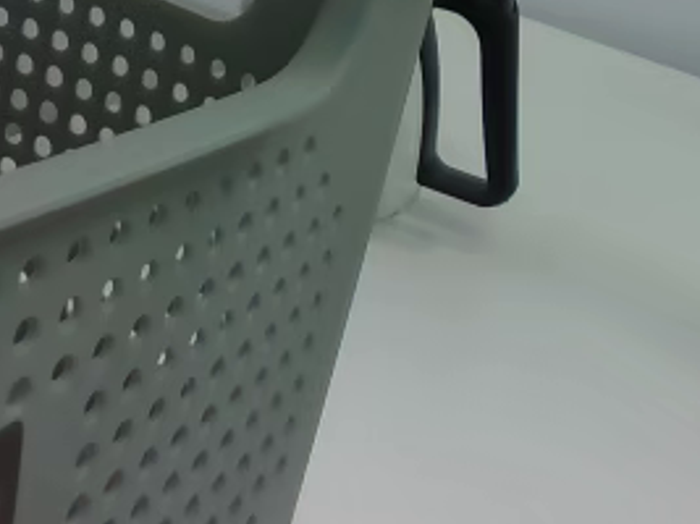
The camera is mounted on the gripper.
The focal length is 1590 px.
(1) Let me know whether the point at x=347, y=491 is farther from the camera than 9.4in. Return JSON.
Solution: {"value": true}
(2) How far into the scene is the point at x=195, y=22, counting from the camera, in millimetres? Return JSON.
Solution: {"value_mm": 400}
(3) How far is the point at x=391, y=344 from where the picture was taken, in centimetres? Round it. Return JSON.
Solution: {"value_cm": 55}
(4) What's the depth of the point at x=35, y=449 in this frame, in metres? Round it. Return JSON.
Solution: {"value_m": 0.25}
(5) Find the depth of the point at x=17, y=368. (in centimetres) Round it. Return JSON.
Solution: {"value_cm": 24}
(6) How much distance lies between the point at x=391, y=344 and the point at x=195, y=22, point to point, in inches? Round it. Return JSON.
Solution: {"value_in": 7}
